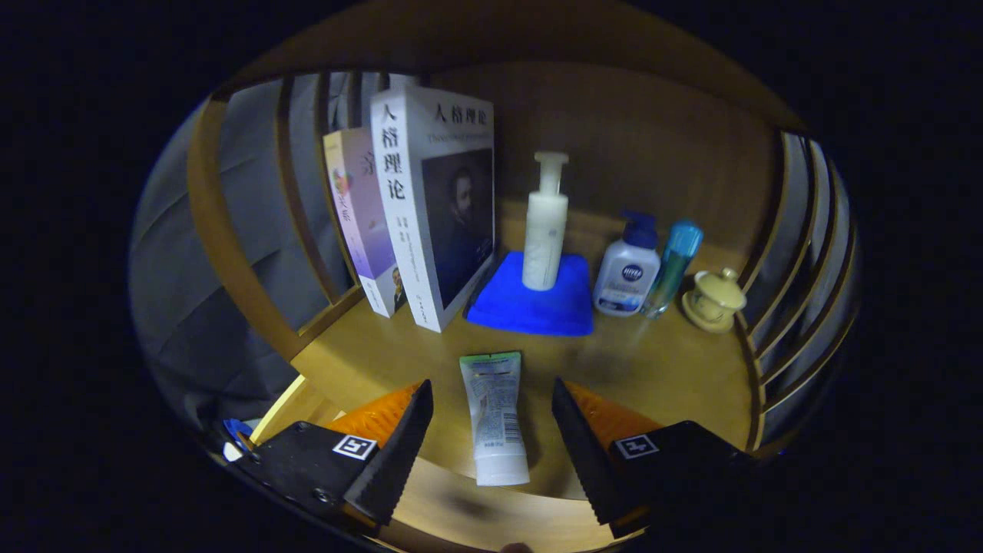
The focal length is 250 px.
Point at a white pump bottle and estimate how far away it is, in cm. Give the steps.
Position in the image: (545, 223)
Endpoints: (526, 219), (565, 223)
Size in the image = sqrt((565 - 526)^2 + (223 - 219)^2) = 39 px
Actual size ≈ 4.0 cm
Depth = focal length * actual size / size in the image = 250 * 4.0 / 39 = 25.6 cm
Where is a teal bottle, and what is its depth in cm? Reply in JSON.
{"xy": [672, 266], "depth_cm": 21.4}
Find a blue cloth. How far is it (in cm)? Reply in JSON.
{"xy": [534, 306], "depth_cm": 26.1}
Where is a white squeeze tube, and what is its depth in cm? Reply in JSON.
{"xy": [494, 418], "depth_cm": 15.6}
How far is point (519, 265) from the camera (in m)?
0.336
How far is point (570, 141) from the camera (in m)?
0.256
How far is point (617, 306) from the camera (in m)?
0.258
